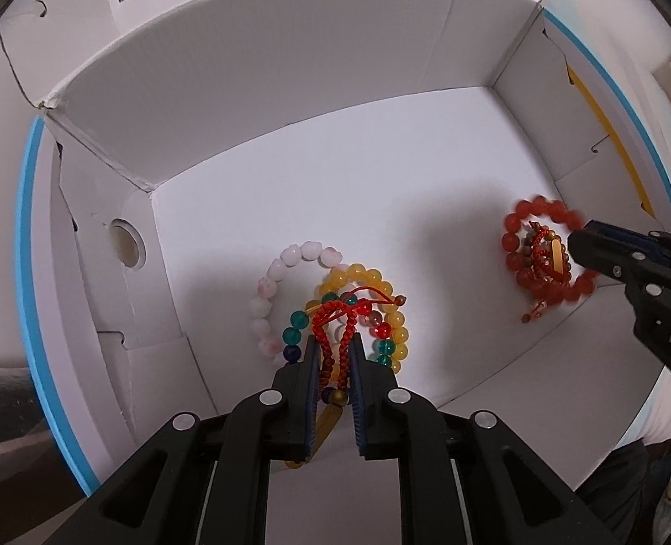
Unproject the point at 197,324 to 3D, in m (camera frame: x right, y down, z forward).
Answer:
(-0.088, 0.033, 0.162)

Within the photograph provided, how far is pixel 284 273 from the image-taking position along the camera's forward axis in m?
0.165

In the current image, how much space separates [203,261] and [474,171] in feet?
0.665

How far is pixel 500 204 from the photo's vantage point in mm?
181

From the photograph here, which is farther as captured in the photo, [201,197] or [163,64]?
[201,197]

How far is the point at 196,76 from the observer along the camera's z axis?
0.108 meters

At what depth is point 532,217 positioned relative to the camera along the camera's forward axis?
0.165 m

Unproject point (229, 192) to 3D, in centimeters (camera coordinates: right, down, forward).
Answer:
(-7.1, -5.4, 17.4)

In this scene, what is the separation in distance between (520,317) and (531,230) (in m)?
0.062

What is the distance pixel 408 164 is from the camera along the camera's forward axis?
182 millimetres

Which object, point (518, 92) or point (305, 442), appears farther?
point (518, 92)

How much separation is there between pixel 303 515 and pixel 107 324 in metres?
0.127

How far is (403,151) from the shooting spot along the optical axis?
18.3 centimetres

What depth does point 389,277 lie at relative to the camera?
170 mm

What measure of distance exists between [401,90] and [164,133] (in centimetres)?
17.5

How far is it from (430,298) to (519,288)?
0.243 feet

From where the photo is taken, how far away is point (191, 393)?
0.138m

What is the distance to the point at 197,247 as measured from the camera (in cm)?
16.8

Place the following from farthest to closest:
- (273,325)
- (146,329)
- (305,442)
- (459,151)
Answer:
(459,151)
(273,325)
(146,329)
(305,442)

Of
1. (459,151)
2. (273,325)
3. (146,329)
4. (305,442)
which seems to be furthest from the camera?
(459,151)

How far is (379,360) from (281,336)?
0.194 feet

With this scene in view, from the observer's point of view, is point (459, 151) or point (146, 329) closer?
point (146, 329)

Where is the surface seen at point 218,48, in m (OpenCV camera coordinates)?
(-0.058, -0.113, 0.097)
